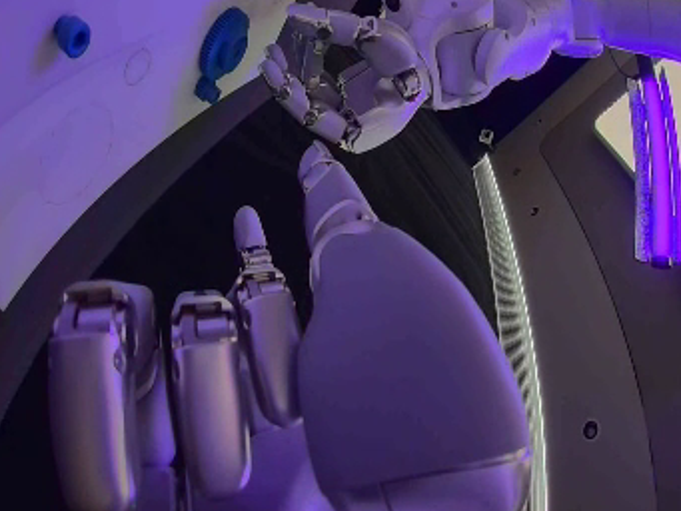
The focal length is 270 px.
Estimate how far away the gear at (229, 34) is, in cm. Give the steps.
True size ≈ 5.9 cm
Opposite edges: (209, 76), (242, 10)
Size in pixels = sqrt((242 - 209)^2 + (76 - 10)^2) = 74 px
Depth = focal length * true size / size in pixels = 270 * 5.9 / 74 = 21.5 cm
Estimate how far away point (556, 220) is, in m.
1.472
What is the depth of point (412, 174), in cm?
147.9
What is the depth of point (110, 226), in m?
0.236
